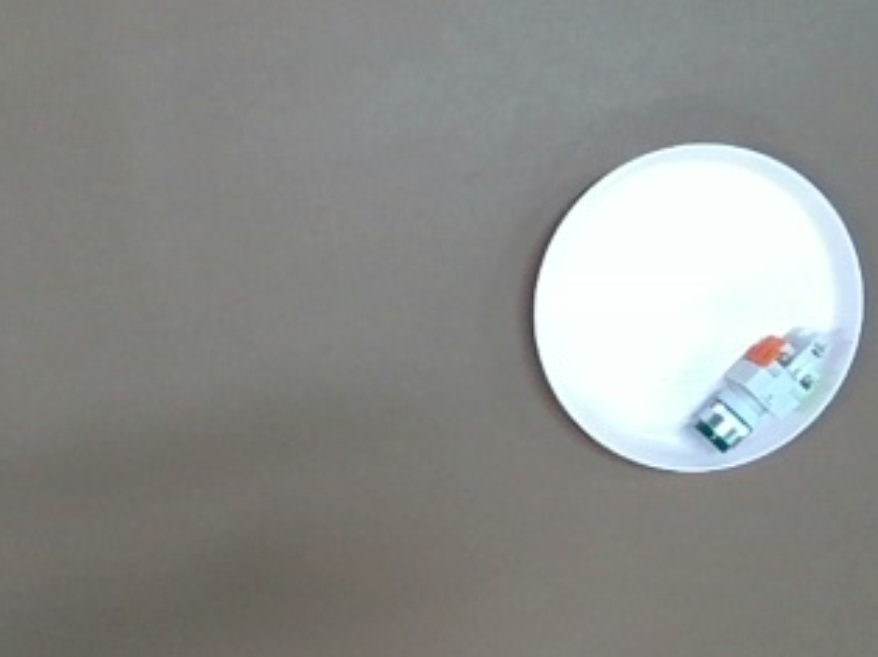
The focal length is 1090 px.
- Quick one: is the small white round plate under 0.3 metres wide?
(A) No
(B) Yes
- (B) Yes
